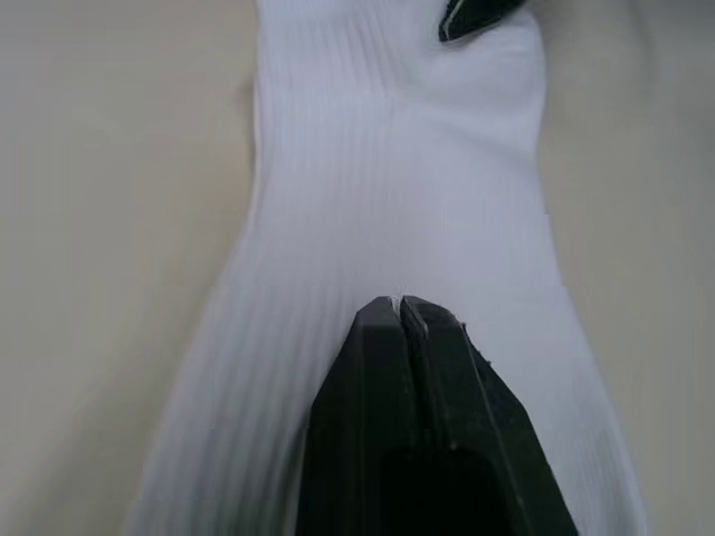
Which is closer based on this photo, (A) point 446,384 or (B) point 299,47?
(A) point 446,384

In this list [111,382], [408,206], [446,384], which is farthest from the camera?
[408,206]

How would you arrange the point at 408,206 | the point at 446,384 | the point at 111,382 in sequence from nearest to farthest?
the point at 446,384
the point at 111,382
the point at 408,206

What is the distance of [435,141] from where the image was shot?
0.12 metres

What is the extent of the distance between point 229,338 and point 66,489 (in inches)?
1.61

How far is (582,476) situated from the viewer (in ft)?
0.28

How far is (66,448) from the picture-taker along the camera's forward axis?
8.3cm

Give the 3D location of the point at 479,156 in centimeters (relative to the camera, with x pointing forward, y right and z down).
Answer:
(12.5, 3.5, -3.1)

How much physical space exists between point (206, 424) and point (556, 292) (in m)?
0.09

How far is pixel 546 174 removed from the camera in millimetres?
129

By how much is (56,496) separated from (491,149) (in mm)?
130

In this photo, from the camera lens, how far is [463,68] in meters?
0.14

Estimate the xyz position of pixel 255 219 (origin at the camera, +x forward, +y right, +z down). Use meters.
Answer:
(0.100, -0.023, -0.011)

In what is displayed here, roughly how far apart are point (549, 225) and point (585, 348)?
37 millimetres

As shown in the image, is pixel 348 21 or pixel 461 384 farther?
pixel 348 21

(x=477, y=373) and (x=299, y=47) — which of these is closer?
(x=477, y=373)

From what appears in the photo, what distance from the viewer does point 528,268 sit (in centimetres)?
11.1

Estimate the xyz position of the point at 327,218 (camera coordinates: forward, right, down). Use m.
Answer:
(0.103, -0.007, -0.011)

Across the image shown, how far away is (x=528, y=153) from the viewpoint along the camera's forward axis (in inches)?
5.23

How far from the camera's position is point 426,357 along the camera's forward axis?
66mm

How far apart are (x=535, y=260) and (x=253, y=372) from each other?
0.08m

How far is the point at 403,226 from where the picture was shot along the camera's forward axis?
108mm
